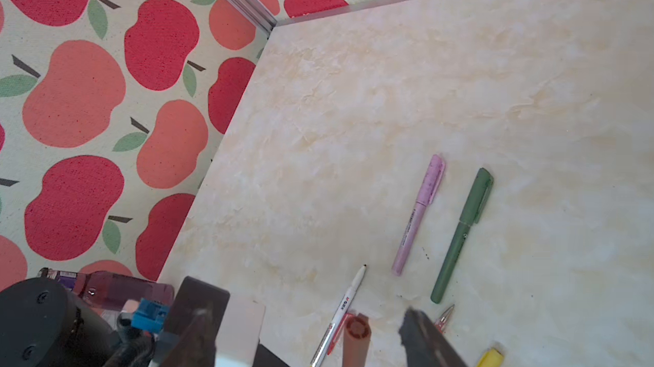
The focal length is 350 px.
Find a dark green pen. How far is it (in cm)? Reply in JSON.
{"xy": [469, 217], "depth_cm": 35.7}
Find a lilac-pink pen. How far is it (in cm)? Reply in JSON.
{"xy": [435, 170], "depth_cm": 40.3}
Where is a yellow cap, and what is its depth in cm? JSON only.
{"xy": [490, 363], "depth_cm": 29.7}
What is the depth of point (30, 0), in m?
0.57
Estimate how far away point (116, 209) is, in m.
0.69
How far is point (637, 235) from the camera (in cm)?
27.9
